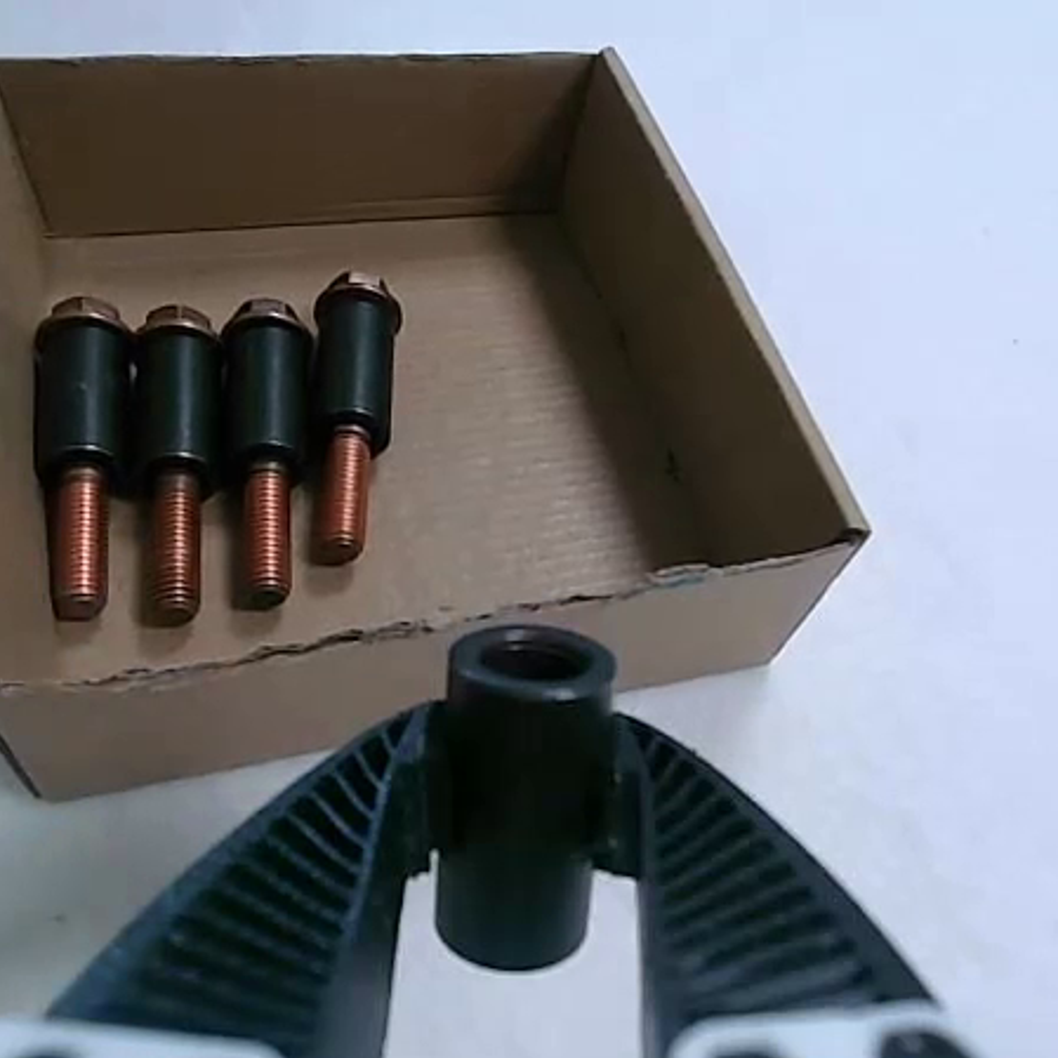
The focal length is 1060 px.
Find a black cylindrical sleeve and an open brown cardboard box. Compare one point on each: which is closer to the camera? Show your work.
Black cylindrical sleeve: pixel (531, 708), depth ≈ 12.0 cm
Open brown cardboard box: pixel (378, 656), depth ≈ 17.6 cm
Depths: 12.0 < 17.6
Closer: black cylindrical sleeve
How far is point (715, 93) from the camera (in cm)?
35.3
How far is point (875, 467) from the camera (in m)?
0.271
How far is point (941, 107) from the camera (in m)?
0.370
